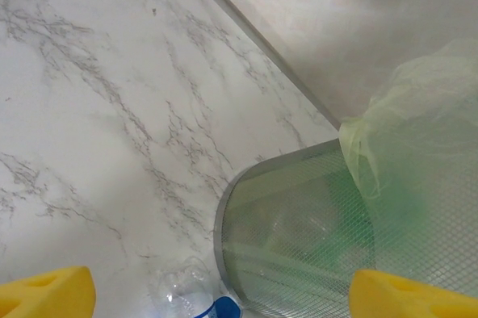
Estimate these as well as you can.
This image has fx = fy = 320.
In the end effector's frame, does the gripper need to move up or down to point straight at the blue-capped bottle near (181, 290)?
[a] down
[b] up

a

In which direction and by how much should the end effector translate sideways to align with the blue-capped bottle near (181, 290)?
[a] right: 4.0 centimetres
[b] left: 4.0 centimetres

b

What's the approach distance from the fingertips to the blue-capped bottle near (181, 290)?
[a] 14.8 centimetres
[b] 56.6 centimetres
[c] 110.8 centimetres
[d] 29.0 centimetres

a

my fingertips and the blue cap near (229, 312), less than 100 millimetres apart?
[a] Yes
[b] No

b

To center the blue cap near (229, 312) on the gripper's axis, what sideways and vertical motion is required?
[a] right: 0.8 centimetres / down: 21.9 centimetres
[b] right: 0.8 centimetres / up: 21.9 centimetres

a

